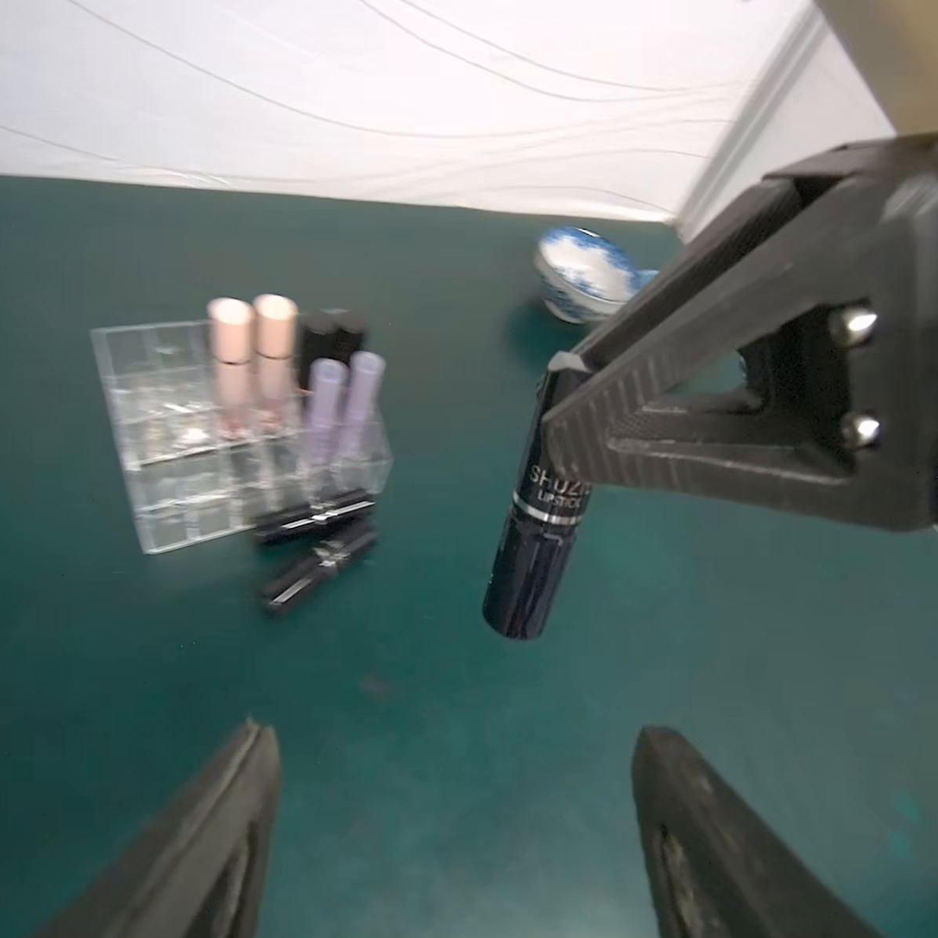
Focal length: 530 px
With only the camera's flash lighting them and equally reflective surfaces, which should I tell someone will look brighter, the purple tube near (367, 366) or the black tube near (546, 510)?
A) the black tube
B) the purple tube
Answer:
A
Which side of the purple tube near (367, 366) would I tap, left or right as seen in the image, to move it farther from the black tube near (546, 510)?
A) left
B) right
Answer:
B
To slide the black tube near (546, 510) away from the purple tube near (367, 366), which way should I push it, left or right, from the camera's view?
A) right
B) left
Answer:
A
